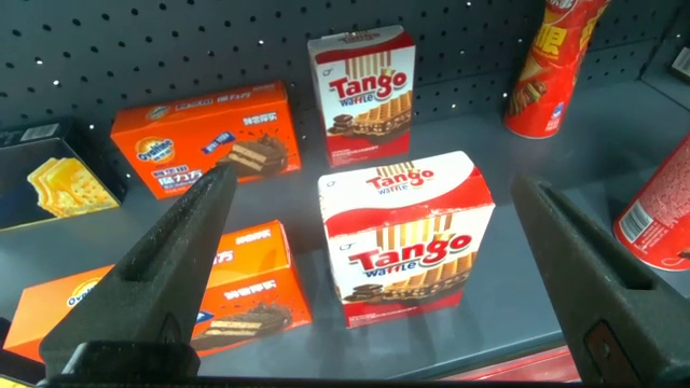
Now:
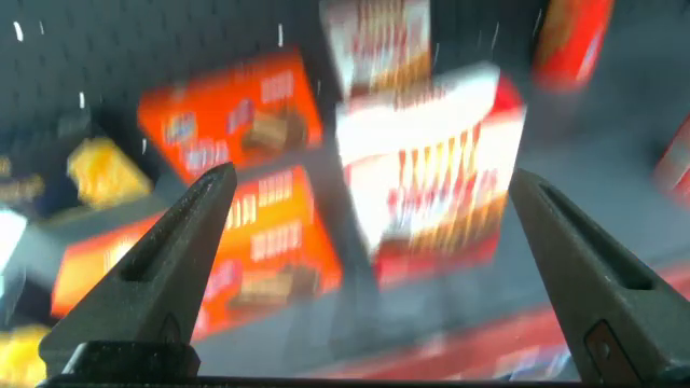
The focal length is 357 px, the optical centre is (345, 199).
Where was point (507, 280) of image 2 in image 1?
[469, 329]
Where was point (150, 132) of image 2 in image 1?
[122, 147]
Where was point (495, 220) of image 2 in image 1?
[462, 274]
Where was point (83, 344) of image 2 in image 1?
on the gripper
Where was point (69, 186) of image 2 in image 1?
[26, 196]
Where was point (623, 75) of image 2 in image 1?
[583, 136]
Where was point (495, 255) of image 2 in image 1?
[459, 304]
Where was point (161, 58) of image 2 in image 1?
[142, 75]
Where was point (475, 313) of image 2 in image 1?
[438, 360]
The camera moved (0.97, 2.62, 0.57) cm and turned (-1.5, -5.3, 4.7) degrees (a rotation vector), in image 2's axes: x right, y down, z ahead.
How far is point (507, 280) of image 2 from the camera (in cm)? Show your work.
In image 1: (469, 329)
Lens distortion: small
With the camera's turn undone = (469, 329) rotated by (1.5, 5.3, -4.7) degrees = (516, 311)
Shift in y = 311 − 280 = 31 px
Pixels from centre = 311 − 199 = 112 px
Depth = (focal length × move down − pixels from centre × move ahead) / shift = (357 × 2.62 − 112 × 0.57) / 31 = (935.34 − 63.84) / 31 = 871.5 / 31 = 28.1 cm
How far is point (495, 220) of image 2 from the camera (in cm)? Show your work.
In image 1: (462, 274)
Lens distortion: small
With the camera's turn undone = (462, 274) rotated by (1.5, 5.3, -4.7) degrees = (505, 255)
Shift in y = 255 − 220 = 35 px
Pixels from centre = 255 − 199 = 56 px
Depth = (focal length × move down − pixels from centre × move ahead) / shift = (357 × 2.62 − 56 × 0.57) / 35 = (935.34 − 31.92) / 35 = 903.42 / 35 = 25.8 cm
